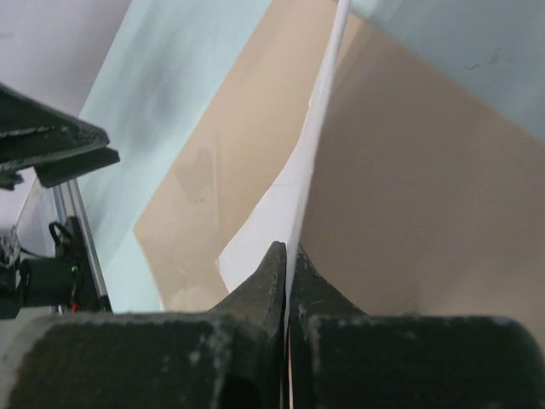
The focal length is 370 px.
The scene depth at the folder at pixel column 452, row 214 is 190 millimetres.
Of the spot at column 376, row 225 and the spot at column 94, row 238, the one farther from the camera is the spot at column 94, row 238.
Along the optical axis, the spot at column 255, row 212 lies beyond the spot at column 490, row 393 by 263 millimetres.
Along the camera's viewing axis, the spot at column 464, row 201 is 187 millimetres out.
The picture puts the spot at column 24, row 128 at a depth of 279 millimetres.
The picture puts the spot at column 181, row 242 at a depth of 359 millimetres.
